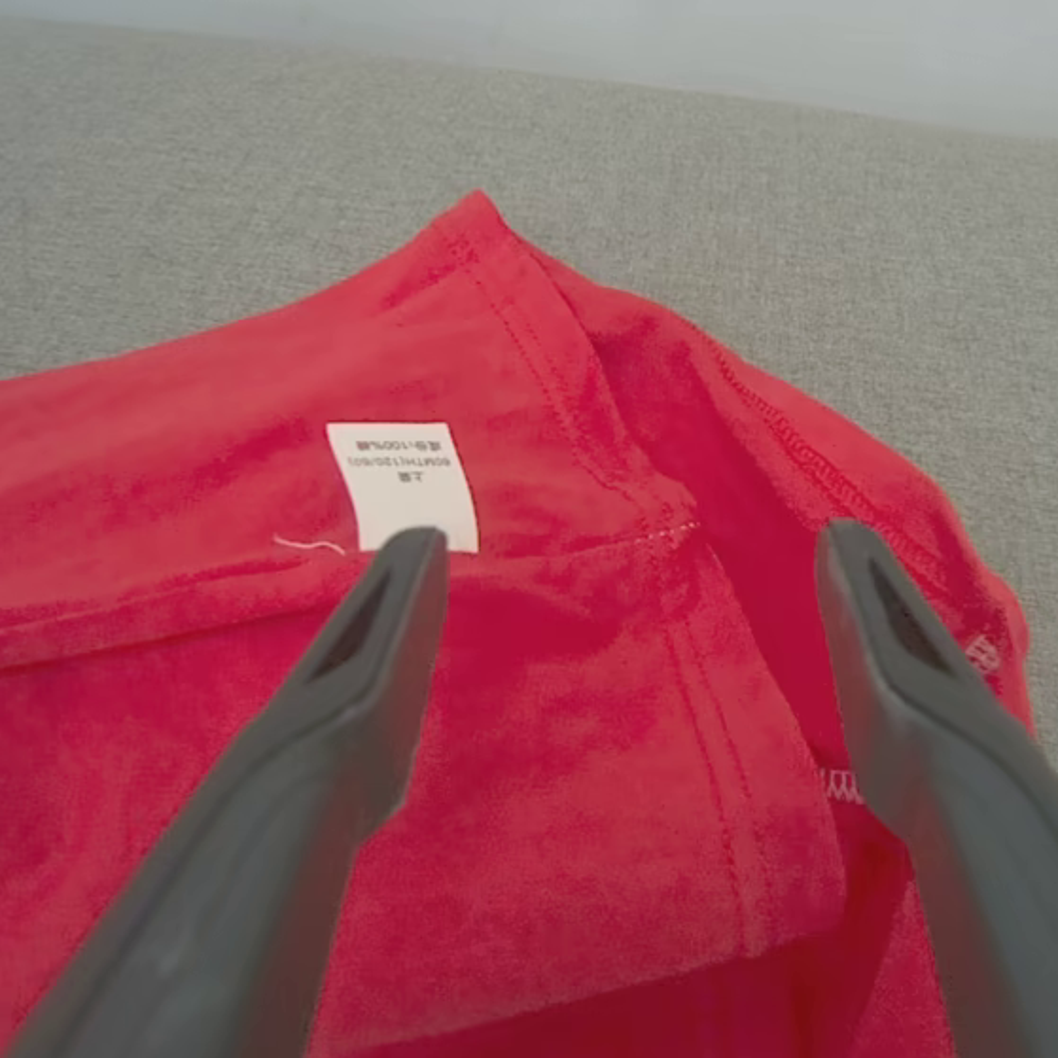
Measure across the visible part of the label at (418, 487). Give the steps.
Real size ≈ 2.6 cm
Edges: (347, 487), (468, 487)
Size in pixels = 468 - 347 = 121 px
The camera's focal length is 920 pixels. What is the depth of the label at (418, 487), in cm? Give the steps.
Distance from the camera = focal length · real size / size in pixels = 920 · 2.6 / 121 = 19.8 cm
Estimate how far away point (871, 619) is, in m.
0.093
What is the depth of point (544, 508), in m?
0.206
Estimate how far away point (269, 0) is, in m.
0.482
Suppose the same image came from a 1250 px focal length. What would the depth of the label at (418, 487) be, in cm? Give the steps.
Distance from the camera = focal length · real size / size in pixels = 1250 · 2.6 / 121 = 26.9 cm
